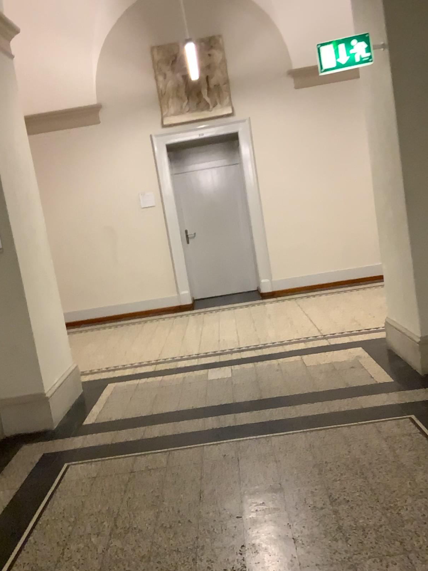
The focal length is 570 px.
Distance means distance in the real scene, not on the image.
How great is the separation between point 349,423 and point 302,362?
50.2 inches

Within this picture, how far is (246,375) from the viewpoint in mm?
4470

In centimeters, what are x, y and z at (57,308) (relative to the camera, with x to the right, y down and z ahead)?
(-128, 19, 460)

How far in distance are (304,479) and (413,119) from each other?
2.46 m

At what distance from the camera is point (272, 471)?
2886mm

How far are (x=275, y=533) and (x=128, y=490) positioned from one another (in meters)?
0.87

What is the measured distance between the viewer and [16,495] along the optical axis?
300 centimetres

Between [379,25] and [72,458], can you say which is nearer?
[72,458]

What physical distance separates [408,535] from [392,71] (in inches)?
115

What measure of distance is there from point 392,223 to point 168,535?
275 centimetres

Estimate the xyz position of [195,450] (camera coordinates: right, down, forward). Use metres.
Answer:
(-0.11, 0.95, 3.28)

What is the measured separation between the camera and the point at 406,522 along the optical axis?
7.61 ft

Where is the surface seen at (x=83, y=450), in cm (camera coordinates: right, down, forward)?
(-80, 101, 348)

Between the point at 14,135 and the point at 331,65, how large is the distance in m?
2.34

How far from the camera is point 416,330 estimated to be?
3.87m

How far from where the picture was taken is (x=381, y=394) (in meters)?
3.69

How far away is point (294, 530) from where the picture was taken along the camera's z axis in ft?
7.76

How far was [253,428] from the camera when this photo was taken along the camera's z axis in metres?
3.46

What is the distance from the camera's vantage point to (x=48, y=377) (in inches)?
167
